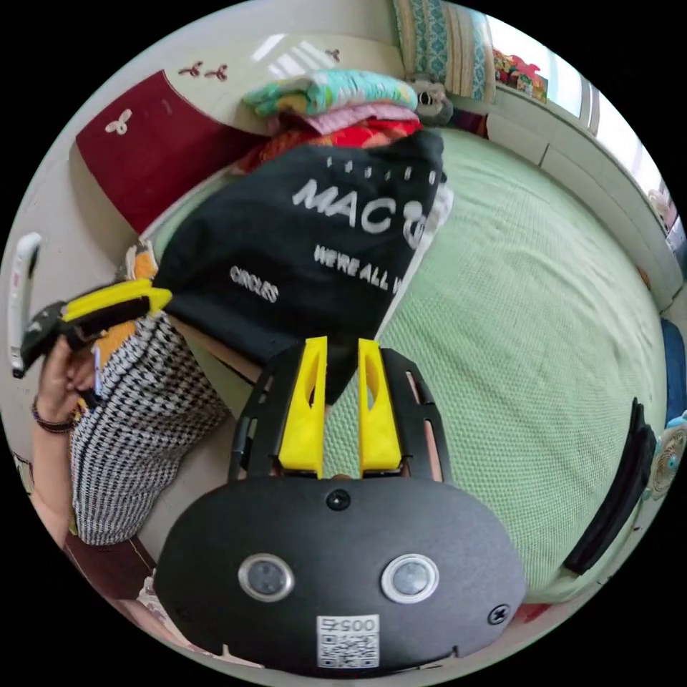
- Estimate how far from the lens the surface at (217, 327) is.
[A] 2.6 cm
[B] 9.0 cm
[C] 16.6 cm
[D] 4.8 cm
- [C] 16.6 cm
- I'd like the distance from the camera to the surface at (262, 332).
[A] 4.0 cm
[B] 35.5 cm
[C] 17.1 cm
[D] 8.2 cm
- [C] 17.1 cm
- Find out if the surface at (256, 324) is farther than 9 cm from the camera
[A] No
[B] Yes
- [B] Yes
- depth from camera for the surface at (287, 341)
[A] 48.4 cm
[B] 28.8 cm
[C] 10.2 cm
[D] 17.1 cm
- [D] 17.1 cm
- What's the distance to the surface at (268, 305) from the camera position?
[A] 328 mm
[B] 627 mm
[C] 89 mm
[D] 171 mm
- [D] 171 mm
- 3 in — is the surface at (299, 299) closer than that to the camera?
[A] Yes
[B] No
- [B] No
